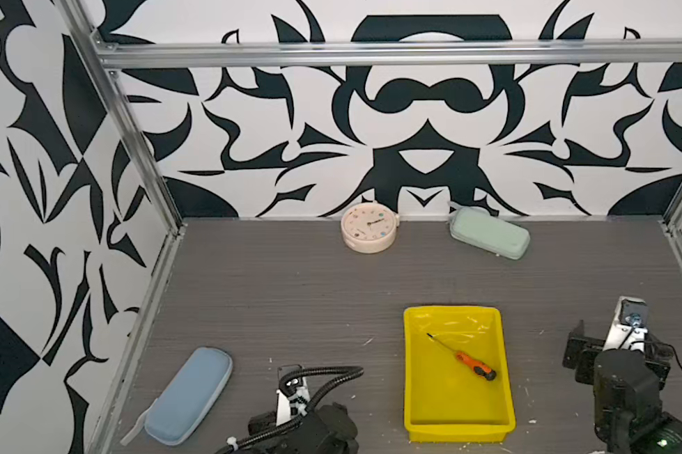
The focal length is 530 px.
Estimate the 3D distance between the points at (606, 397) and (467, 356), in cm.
38.2
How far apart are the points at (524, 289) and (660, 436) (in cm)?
55.5
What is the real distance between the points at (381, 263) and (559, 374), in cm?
43.4
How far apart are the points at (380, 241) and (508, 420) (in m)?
0.486
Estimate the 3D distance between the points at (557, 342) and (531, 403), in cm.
15.3
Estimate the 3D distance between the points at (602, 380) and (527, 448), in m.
0.329
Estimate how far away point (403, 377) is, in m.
0.900
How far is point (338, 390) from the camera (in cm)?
61.9
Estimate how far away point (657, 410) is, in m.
0.623
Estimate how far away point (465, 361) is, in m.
0.984
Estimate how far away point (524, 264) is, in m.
1.151
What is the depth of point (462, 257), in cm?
117.9
